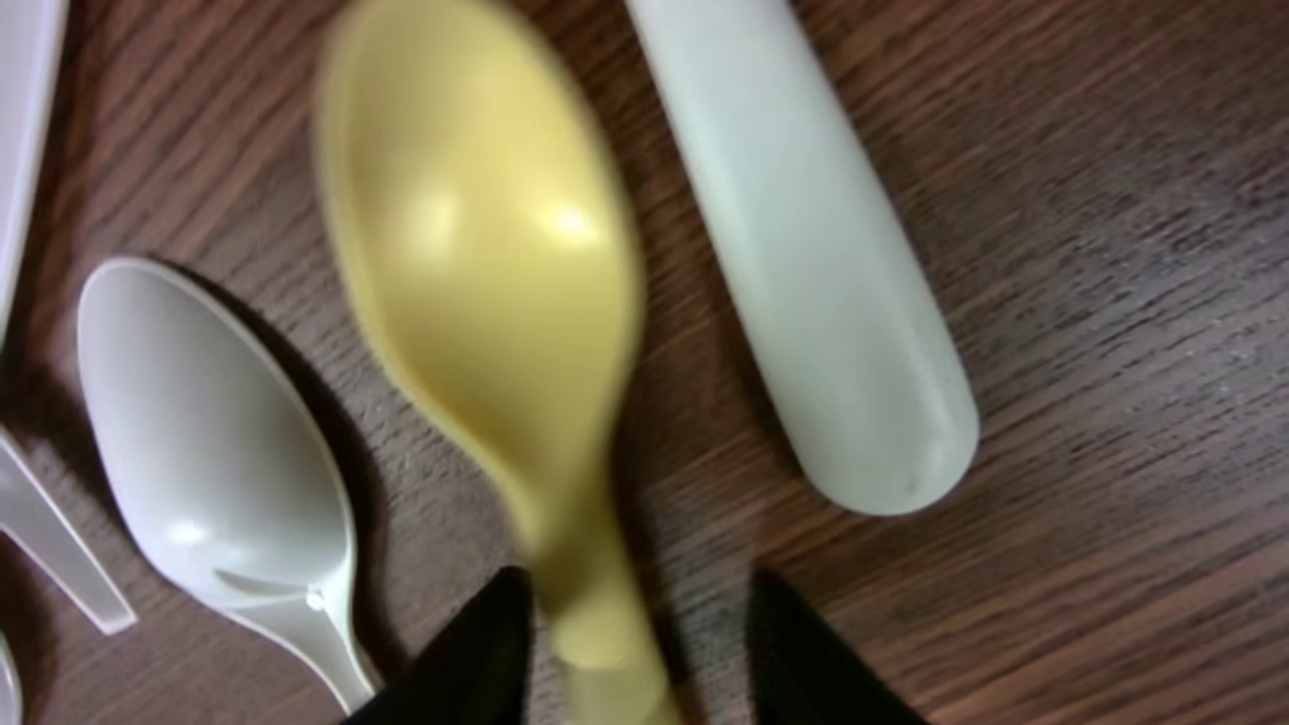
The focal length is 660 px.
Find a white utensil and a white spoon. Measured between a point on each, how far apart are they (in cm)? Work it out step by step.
White utensil: at (848, 335), depth ≈ 8.3 cm
White spoon: at (212, 446), depth ≈ 9.5 cm
Gap in the image plane ≈ 9.1 cm
Depth gap = 9.5 − 8.3 = 1.2 cm
Total distance = √(gap in the image plane² + depth gap²) = √(9.1² + 1.2²) = 9.2 cm
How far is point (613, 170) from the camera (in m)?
0.08
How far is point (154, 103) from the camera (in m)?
0.09
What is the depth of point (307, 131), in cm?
8.6
